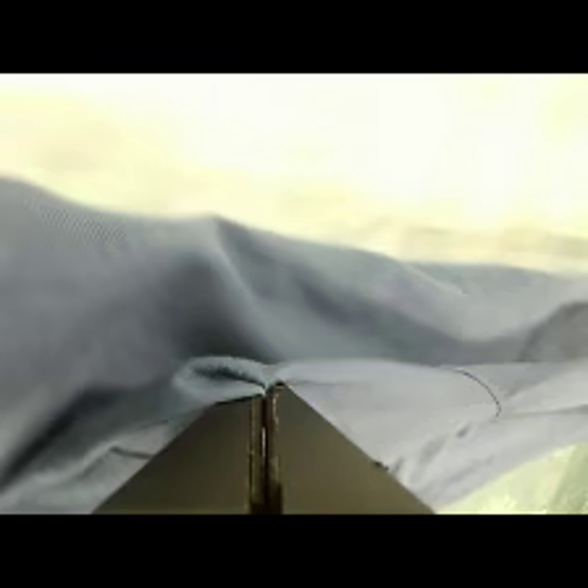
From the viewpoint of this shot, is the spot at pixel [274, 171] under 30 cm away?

yes

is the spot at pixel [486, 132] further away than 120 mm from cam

yes

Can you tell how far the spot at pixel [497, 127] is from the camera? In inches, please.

The spot at pixel [497, 127] sits about 10.8 in away.

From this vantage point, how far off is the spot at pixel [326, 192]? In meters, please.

Roughly 0.226 m from the viewpoint.

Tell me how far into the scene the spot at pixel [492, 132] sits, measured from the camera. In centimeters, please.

Roughly 27.3 cm.

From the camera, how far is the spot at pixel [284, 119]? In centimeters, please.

The camera is 20.0 cm from the spot at pixel [284, 119].

